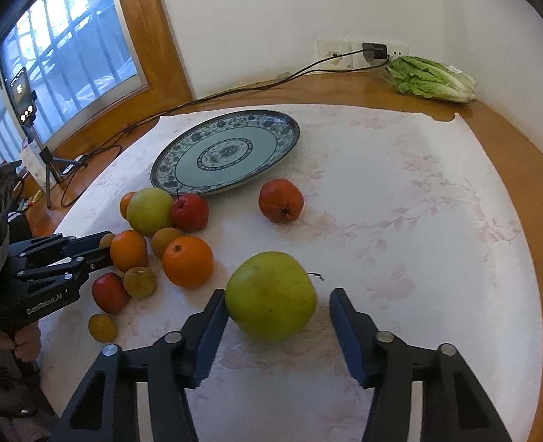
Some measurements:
<question>What's the range from the camera to the point at [370, 108]? Report lengths in cm.</question>
<answer>29</answer>
<question>What's the distance to the point at [290, 142] from the camera position? Report lengths in cm.</question>
<answer>22</answer>
<question>Depth estimate for the point at [286, 189], please. Report lengths in cm.</question>
<answer>16</answer>
<question>depth of the point at [167, 297]
Report lengths in cm.</question>
<answer>15</answer>
